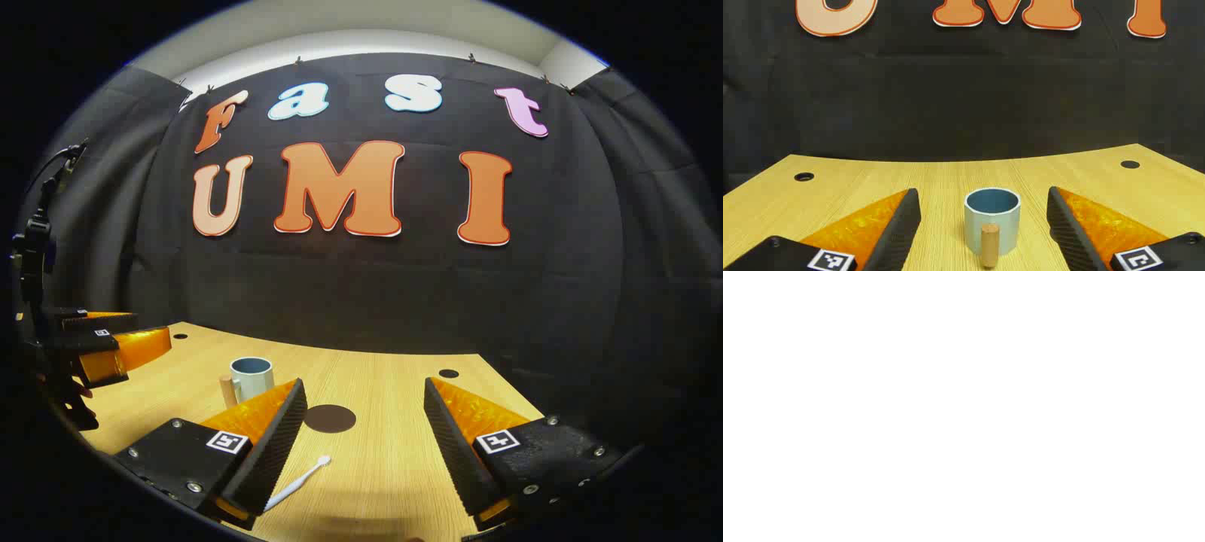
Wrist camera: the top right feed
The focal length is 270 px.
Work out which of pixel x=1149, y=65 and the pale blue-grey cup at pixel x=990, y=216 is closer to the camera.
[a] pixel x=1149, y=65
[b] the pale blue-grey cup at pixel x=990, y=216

b

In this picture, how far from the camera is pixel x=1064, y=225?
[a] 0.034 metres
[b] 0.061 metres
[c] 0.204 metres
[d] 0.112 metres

d

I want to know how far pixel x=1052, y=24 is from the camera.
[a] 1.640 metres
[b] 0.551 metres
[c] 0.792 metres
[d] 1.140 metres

b

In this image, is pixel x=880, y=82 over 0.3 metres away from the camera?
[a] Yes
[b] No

a

